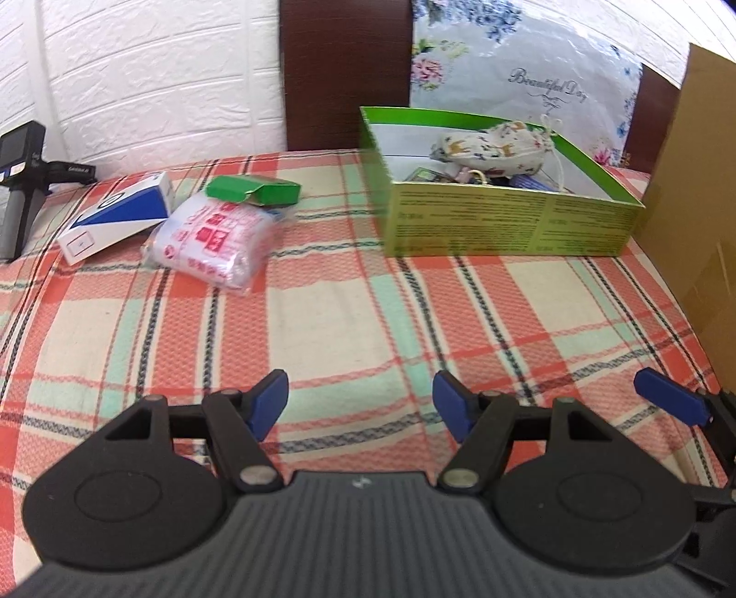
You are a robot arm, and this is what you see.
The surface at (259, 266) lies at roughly 10 inches from the camera.
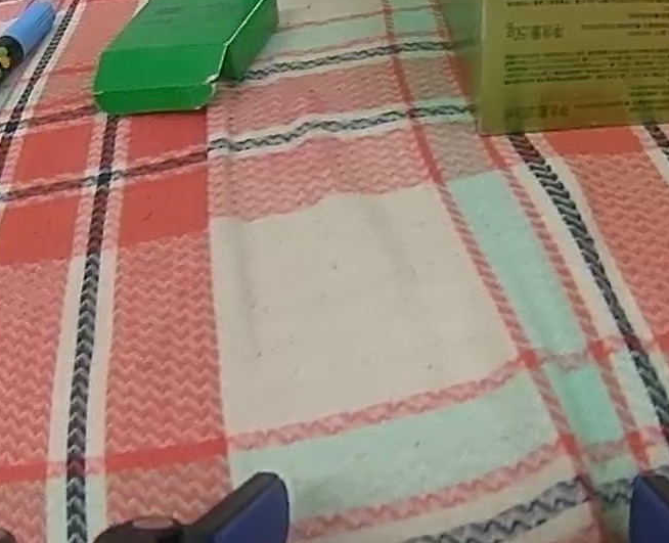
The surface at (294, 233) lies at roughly 9 inches from the camera.
